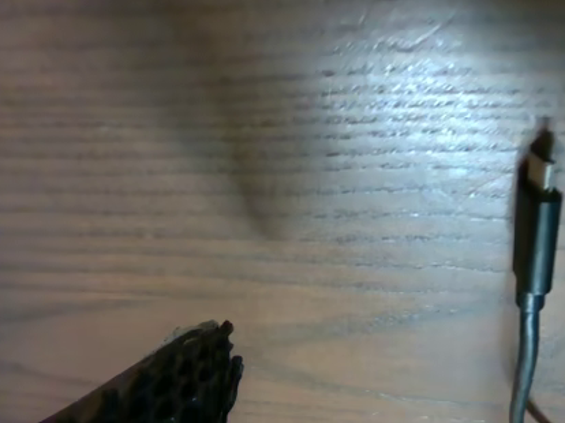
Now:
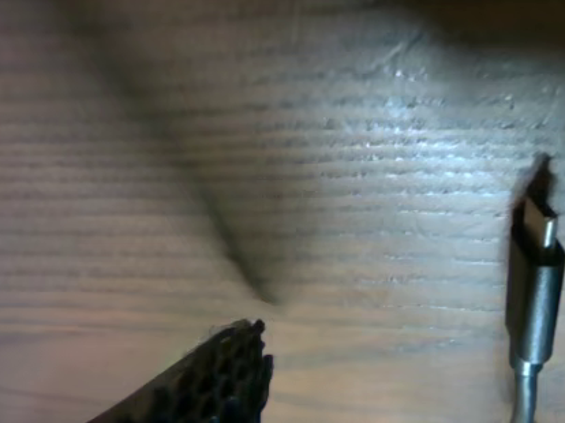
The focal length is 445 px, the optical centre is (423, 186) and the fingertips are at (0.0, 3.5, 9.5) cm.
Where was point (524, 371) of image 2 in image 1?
[528, 308]
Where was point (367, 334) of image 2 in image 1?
[377, 298]
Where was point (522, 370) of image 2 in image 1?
[526, 307]
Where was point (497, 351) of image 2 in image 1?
[504, 316]
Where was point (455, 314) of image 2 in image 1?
[466, 276]
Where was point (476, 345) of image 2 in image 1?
[484, 310]
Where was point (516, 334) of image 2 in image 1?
[523, 268]
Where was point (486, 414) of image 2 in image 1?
[489, 395]
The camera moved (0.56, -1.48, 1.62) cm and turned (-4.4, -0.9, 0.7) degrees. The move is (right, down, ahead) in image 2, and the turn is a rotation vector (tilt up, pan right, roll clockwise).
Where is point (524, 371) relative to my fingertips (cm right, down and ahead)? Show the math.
Match in image 1: (528, 308)
Lens distortion: small
With the camera's turn undone = (528, 308) rotated by (4.4, 0.9, -0.7) degrees = (535, 271)
Disparity in y = 271 - 371 = -100 px
Pixels from centre = 271 - 186 = 85 px
Depth = (focal length * move down - pixels from centre * move ahead) / disparity = (445 * (-1.48) - 85 * 1.62) / (-100) = (-658.6 - 137.7) / (-100) = -796.3 / (-100) = 8.0 cm
Right of the camera = (x - centre x) * depth / focal length = (524 - 423) * 8.0 / 445 = 1.8 cm
Down from the camera = (y - centre y) * depth / focal length = (371 - 186) * 8.0 / 445 = 3.3 cm
Offset = (right, down, depth) - fingertips = (1.8, 3.3, 8.0) - (0.0, 3.5, 9.5) = (1.8, -0.2, -1.5) cm
Is that point where the fingertips would close? yes
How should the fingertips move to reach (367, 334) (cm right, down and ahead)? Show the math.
Match in image 1: (377, 298)
Lens distortion: small
With the camera's turn undone = (377, 298) rotated by (4.4, 0.9, -0.7) degrees = (386, 263)
Disparity in y = 263 - 334 = -71 px
Pixels from centre = 263 - 186 = 77 px
Depth = (focal length * move down - pixels from centre * move ahead) / disparity = (445 * (-1.48) - 77 * 1.62) / (-71) = (-658.6 - 124.74) / (-71) = -783.34 / (-71) = 11.0 cm
Right of the camera = (x - centre x) * depth / focal length = (367 - 423) * 11.0 / 445 = -1.4 cm
Down from the camera = (y - centre y) * depth / focal length = (334 - 186) * 11.0 / 445 = 3.7 cm
Offset = (right, down, depth) - fingertips = (-1.4, 3.7, 11.0) - (0.0, 3.5, 9.5) = (-1.4, 0.2, 1.5) cm
Is that point where the fingertips would close? maybe
